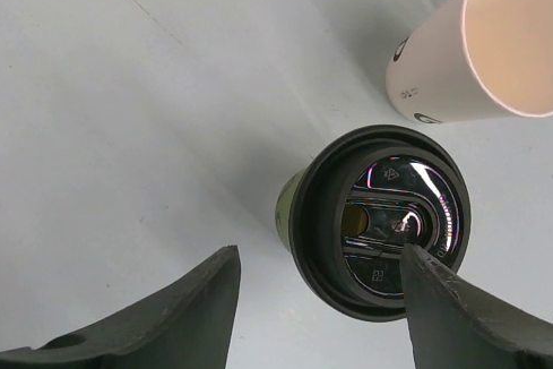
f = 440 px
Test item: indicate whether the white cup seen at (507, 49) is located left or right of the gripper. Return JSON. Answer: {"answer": "right"}
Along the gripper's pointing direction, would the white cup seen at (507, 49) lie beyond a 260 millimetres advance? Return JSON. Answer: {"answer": false}
